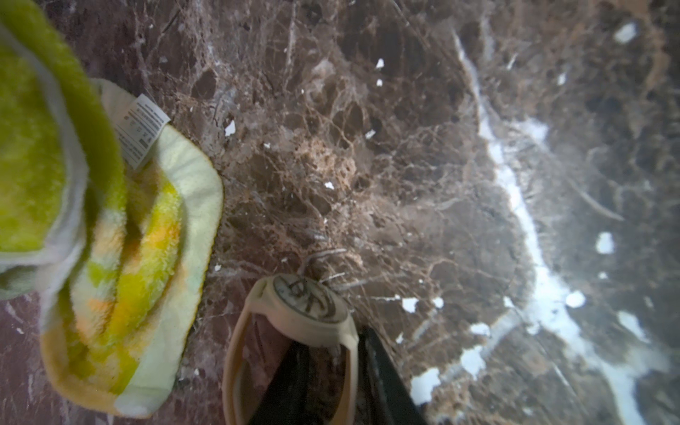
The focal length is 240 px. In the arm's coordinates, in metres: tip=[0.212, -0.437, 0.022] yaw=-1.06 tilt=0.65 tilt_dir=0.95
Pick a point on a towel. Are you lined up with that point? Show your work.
Towel: pixel (109, 250)
Going straight down, the gripper lands at: (339, 334)
Offset right in the picture ≈ -0.083 m
Offset up in the picture ≈ 0.035 m
Picture right, in the arm's axes = (cos(yaw), sin(yaw)) = (cos(-1.06), sin(-1.06)) = (0.489, -0.872)
Picture up, in the arm's axes = (-sin(yaw), cos(yaw)) = (0.872, 0.489)
Move = offset right × picture right + offset up × picture up = -0.083 × (0.489, -0.872) + 0.035 × (0.872, 0.489) = (-0.010, 0.089) m
Target = tip + move = (0.212, -0.437) + (-0.010, 0.089) = (0.202, -0.348) m
Distance to move = √((-0.010)² + 0.089²) = 0.090 m
Lined up (within 0.02 m)? 0.090 ≥ 0.02, so no
